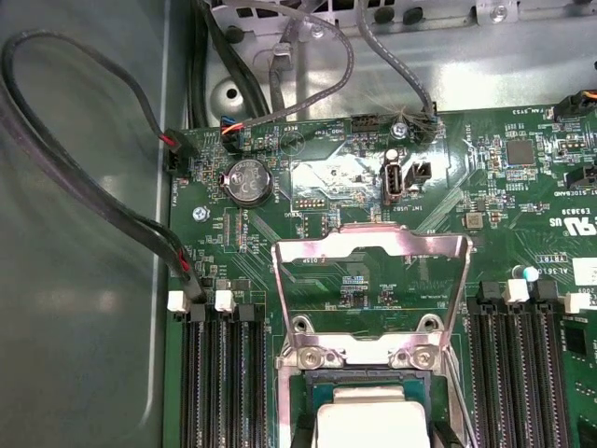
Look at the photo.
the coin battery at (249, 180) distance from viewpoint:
6.7 in
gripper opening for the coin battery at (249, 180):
0.9 in
